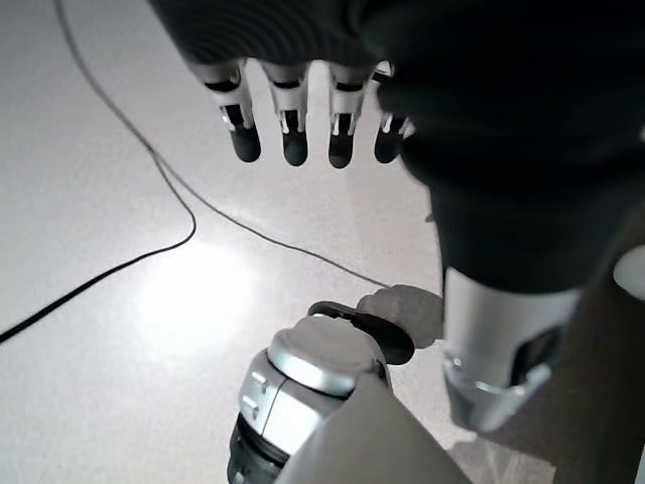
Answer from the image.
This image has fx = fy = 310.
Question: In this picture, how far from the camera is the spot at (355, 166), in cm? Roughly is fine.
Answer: 62 cm

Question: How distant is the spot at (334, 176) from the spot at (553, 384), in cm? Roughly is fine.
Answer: 54 cm

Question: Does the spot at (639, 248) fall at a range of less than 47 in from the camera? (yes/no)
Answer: yes

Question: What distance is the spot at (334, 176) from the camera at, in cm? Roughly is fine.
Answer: 62 cm

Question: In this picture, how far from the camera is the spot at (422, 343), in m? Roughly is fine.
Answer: 0.54 m

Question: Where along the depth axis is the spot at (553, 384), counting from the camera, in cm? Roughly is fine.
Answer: 53 cm

